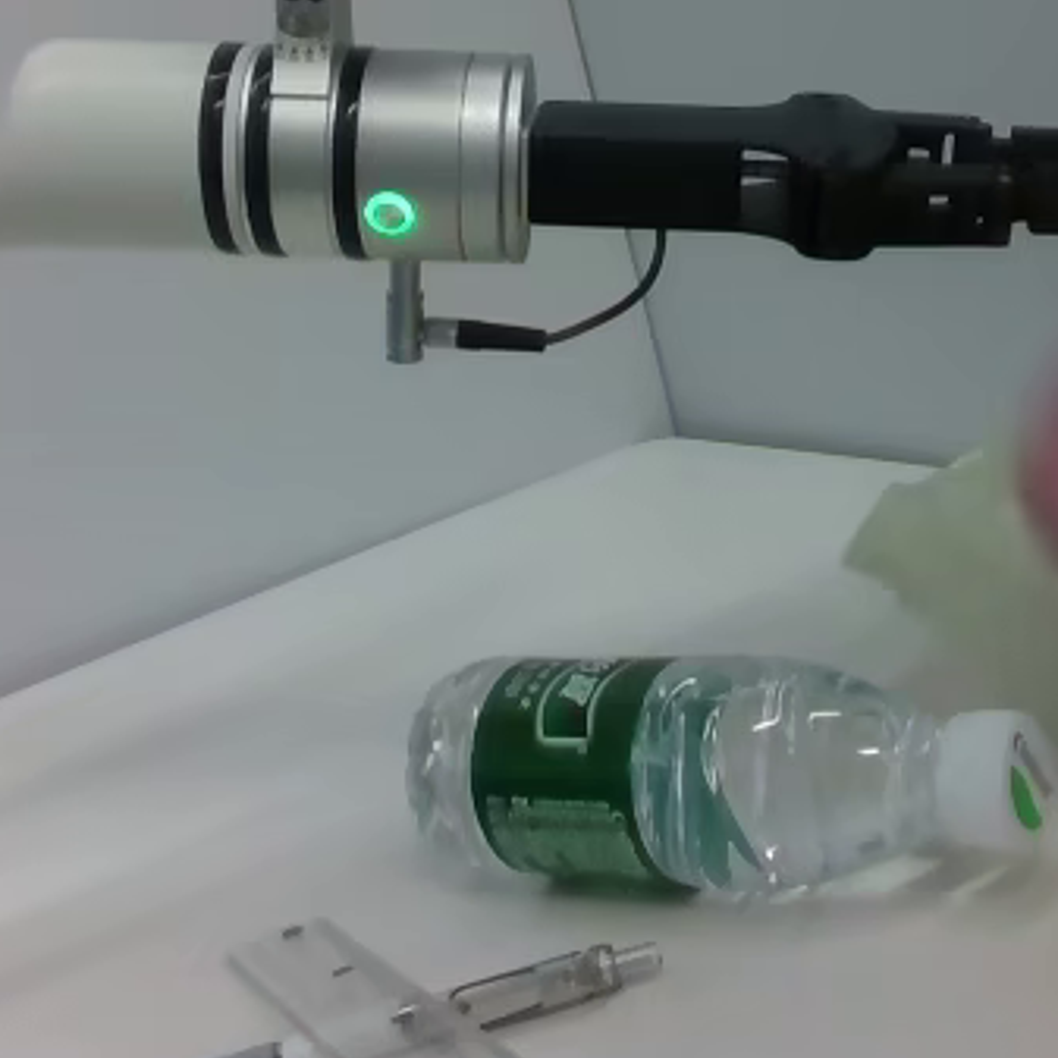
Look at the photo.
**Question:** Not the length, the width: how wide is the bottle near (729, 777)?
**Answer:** Just about 6cm.

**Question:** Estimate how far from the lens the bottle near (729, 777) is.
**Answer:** It's about 47cm away.

